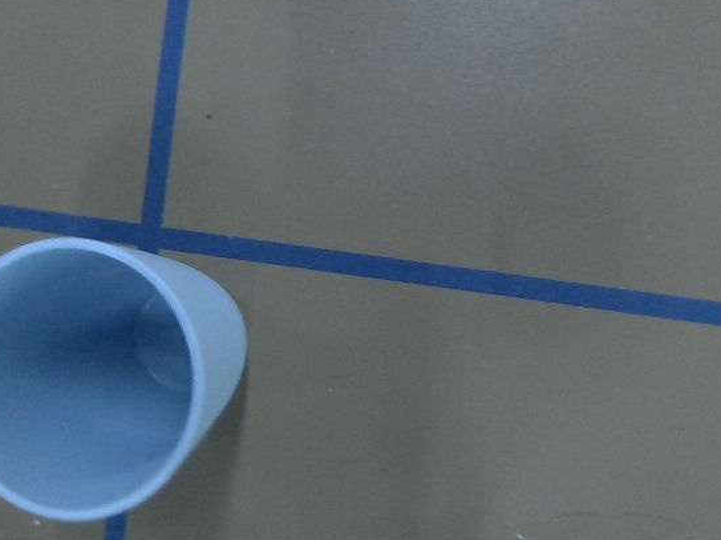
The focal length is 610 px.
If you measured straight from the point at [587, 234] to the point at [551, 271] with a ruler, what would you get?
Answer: 22 mm
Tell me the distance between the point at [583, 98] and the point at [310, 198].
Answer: 127 mm
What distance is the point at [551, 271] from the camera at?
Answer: 272 mm
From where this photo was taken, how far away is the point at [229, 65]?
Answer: 279 mm
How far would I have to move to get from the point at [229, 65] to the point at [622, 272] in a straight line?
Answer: 198 mm
